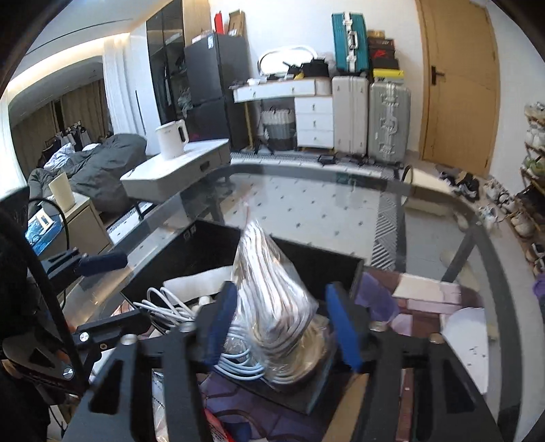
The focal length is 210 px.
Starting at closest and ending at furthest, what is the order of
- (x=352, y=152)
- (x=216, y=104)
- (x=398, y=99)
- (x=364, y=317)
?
(x=364, y=317) → (x=398, y=99) → (x=352, y=152) → (x=216, y=104)

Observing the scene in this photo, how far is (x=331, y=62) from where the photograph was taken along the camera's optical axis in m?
1.404

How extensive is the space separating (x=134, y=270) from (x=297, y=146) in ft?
6.402

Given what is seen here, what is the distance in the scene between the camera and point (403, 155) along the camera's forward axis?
57.16 inches

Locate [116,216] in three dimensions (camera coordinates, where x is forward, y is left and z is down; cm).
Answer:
(140.4, 130.7, -6.1)

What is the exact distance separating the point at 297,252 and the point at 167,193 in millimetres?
985

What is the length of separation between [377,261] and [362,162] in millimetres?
1631

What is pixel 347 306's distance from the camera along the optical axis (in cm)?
8.3

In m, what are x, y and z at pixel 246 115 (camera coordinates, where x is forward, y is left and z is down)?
(2.139, 0.306, -1.188)

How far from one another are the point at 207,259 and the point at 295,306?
15.4 centimetres

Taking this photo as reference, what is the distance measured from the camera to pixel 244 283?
13.2 cm

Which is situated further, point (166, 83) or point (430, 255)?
point (166, 83)

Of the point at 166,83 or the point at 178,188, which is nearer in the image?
the point at 178,188

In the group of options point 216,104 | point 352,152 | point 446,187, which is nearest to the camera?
point 446,187

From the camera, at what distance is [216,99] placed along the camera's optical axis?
6.203 ft

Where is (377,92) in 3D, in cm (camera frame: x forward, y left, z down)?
(126.6, -80.2, -102.6)

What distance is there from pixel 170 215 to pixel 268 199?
206mm

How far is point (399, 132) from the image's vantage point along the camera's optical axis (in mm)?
1352

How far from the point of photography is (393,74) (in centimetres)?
117.5

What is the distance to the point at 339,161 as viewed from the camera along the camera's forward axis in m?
1.721

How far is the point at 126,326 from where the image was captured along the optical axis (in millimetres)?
96

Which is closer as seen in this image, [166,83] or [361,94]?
[361,94]

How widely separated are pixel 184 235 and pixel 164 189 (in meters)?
0.886
